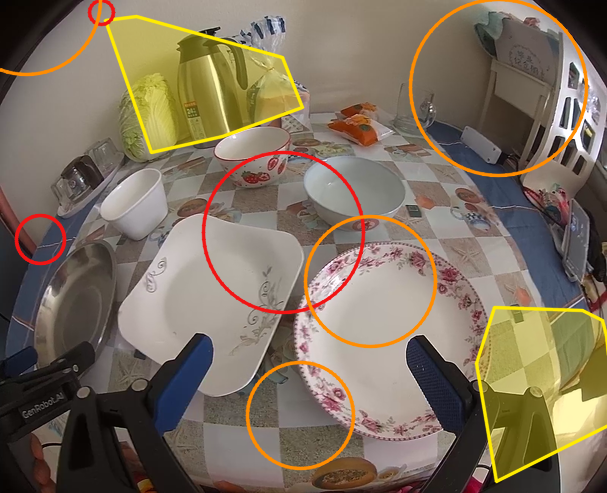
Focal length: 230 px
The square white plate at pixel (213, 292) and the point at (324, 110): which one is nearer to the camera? Pretty sure it's the square white plate at pixel (213, 292).
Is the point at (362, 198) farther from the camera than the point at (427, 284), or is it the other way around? The point at (362, 198) is the farther one.
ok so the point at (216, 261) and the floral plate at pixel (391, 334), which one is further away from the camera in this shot The point at (216, 261) is farther.
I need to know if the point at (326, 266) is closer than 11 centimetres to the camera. no
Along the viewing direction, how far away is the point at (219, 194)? 32.2 centimetres from the camera.
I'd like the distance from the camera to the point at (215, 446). Around 14.0 centimetres.
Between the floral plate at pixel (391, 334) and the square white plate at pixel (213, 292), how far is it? It comes to 17.7 centimetres.
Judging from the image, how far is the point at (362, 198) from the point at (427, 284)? approx 12.7 centimetres
